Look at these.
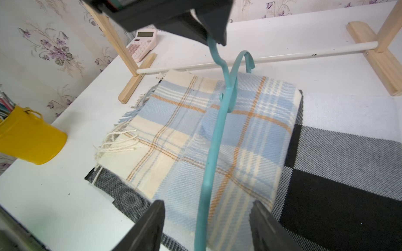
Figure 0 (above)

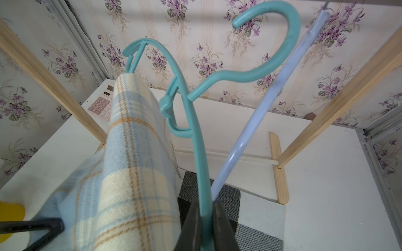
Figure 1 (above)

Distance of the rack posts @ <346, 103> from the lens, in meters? 0.235 meters
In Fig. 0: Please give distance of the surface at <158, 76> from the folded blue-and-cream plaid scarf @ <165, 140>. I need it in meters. 0.252 meters
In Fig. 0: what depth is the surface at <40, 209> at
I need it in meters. 0.298 meters
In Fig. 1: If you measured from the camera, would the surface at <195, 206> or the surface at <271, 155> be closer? The surface at <195, 206>
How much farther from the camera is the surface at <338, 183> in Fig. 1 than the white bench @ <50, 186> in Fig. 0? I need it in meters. 0.113 meters
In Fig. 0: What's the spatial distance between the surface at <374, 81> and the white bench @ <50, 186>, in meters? 0.669 meters
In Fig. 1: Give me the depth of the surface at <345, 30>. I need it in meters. 0.378 meters
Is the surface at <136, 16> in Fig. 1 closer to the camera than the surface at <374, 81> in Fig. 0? No
